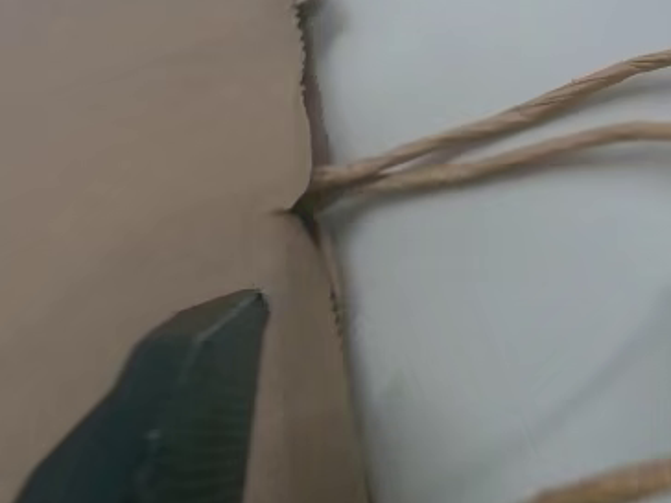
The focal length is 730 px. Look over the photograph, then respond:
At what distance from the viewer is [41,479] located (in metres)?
0.064

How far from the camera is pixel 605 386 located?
10.3cm

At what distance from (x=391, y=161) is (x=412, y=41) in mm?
31

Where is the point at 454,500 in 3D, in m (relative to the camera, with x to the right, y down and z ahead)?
(0.017, 0.035, 0.101)

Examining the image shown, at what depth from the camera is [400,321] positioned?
0.120 m

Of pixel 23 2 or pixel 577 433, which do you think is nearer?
pixel 577 433

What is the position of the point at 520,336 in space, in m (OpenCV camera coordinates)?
(0.029, 0.013, 0.110)

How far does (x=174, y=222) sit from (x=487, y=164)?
0.182 ft

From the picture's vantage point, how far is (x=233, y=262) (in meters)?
0.122

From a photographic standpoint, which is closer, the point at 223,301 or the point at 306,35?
the point at 223,301

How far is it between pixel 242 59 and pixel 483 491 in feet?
0.313

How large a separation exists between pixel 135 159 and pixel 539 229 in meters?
0.077

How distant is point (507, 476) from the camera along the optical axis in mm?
100

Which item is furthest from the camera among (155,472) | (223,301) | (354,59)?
(354,59)

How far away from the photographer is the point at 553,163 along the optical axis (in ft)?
0.394

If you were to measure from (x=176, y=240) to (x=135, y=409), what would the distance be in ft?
0.206

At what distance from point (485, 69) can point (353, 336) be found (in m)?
0.055

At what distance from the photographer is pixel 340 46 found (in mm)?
152

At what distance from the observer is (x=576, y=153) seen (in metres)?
0.119

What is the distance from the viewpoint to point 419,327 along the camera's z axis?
0.118 m

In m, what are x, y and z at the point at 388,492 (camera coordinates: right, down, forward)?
(0.008, 0.035, 0.105)

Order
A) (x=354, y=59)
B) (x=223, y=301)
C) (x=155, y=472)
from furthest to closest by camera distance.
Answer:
(x=354, y=59) → (x=223, y=301) → (x=155, y=472)
